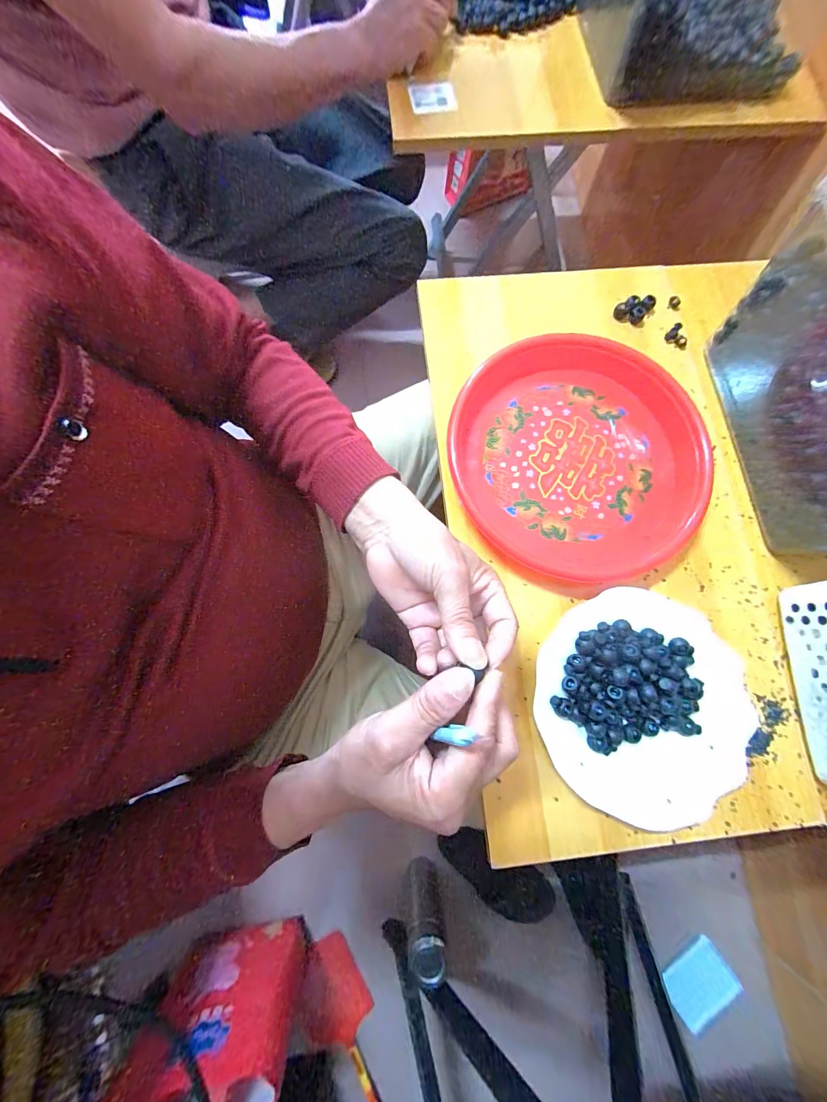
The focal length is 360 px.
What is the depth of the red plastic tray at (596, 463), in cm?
36.3
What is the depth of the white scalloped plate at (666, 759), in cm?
31.5
